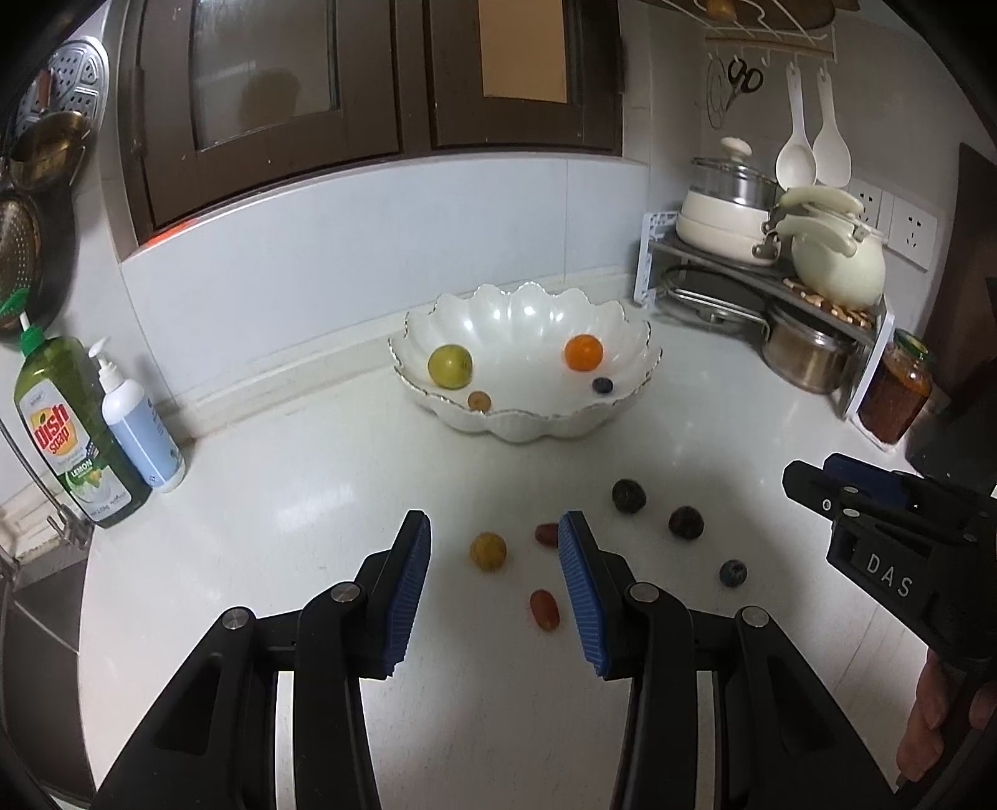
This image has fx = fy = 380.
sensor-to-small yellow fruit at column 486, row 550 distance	0.255 m
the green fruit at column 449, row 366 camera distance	0.395 m
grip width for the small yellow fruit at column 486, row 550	0.027 m
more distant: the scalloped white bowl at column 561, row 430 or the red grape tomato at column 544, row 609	The scalloped white bowl
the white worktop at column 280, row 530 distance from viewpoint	0.290 m
